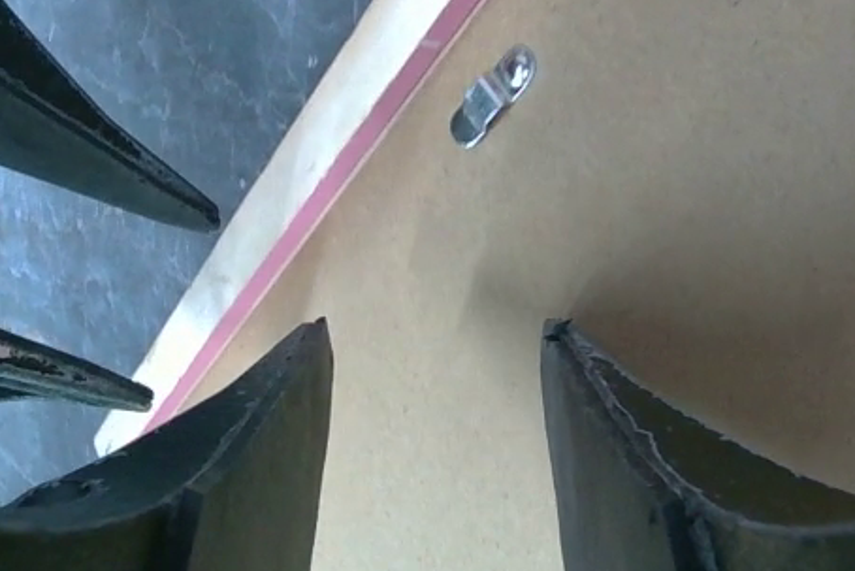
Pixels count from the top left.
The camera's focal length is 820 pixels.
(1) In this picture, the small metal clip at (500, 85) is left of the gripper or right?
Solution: Right.
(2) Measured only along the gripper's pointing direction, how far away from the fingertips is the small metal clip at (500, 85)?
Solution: 4.0 centimeters.
